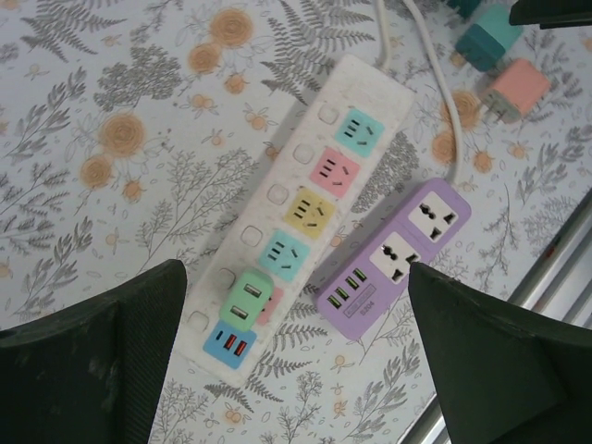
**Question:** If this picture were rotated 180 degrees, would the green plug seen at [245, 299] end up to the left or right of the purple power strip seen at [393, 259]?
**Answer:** Right

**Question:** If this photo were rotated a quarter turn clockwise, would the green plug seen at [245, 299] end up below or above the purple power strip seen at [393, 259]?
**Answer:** Above

